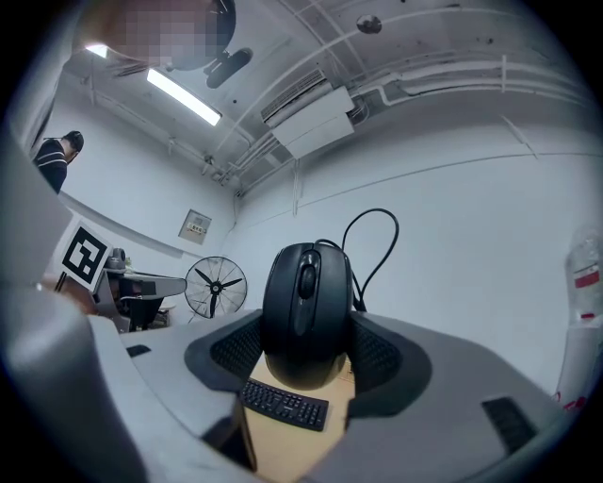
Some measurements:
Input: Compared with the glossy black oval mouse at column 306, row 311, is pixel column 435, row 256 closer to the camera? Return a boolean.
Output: false
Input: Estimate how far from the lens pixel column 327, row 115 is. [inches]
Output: 46.4 inches
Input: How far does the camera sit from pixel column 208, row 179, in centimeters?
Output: 232.2 centimeters
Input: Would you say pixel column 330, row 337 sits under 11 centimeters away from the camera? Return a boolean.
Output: true
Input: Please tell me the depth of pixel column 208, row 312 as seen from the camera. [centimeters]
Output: 143.4 centimeters
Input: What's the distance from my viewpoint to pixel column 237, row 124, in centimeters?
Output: 139.2 centimeters
